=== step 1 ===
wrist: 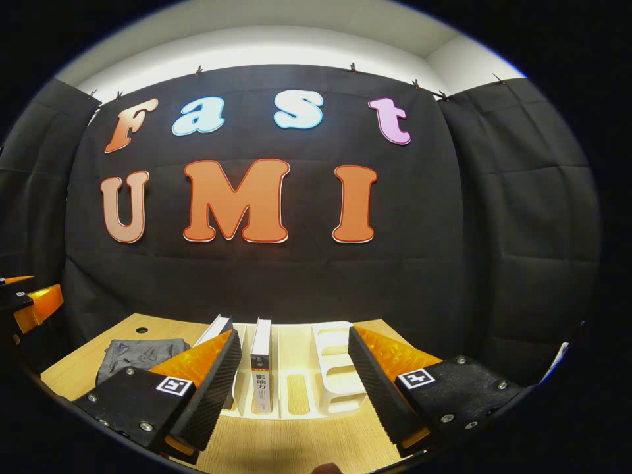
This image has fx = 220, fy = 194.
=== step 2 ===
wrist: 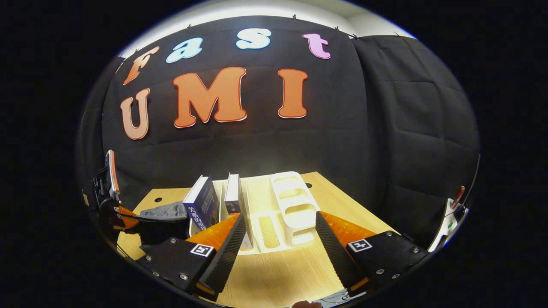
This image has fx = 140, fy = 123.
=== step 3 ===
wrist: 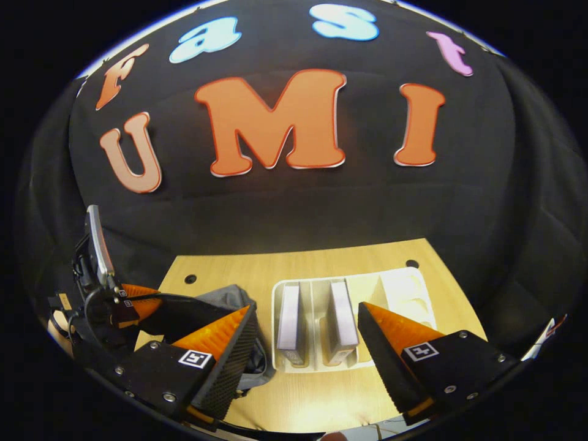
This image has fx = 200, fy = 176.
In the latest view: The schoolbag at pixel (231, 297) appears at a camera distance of 20.9in.
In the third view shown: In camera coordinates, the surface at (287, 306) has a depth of 11.3in.
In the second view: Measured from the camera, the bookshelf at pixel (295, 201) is 14.1in away.
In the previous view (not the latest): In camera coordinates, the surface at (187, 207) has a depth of 8.2in.
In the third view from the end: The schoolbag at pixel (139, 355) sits 12.3in from the camera.
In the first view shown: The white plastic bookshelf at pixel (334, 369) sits 12.7in from the camera.
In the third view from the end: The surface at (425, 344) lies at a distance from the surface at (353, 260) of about 27.2in.
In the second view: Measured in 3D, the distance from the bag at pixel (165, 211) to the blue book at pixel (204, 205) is 13.2in.
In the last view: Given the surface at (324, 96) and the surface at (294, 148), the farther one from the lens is the surface at (294, 148).
